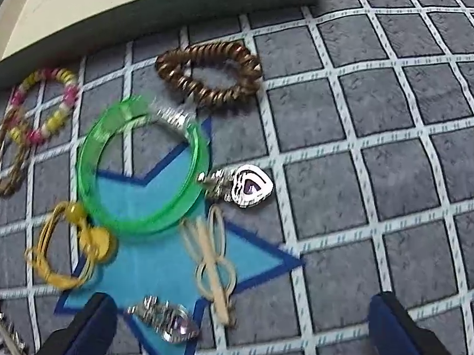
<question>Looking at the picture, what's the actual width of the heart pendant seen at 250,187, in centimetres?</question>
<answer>2.0 cm</answer>
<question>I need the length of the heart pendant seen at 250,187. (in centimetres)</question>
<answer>3.2 cm</answer>
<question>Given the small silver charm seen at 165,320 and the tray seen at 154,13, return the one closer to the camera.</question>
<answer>the small silver charm</answer>
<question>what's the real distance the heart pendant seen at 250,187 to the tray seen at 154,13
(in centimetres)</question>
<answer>12.6 cm</answer>
